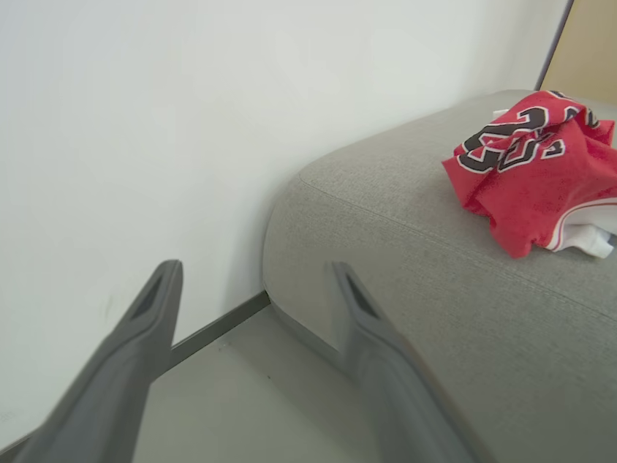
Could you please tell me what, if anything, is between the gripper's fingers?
Nothing, it's empty
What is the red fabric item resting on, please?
A grey upholstered surface
Find the distance between the spot at 573,300 and the camera.
Roughly 35.6 centimeters
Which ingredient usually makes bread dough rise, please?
Yeast
Which of the seat at 450,295 and the spot at 613,45 is at the front, depth-wise?
The seat at 450,295
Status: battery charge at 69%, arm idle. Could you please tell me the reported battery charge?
The battery charge is reported as 69%.
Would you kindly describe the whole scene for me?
Two grey gripper fingers reach in from the bottom of the view, over a grey floor beside a white wall. To the right is a rounded, grey upholstered piece of furniture with a crumpled red cloth on it, which has black lettering outlined in white.
So is the spot at 3,273 further from the camera than 20 centimeters, would you say? Yes or no?
Yes
Which sits further from the lens, the spot at 269,146 or the spot at 526,257?
The spot at 269,146
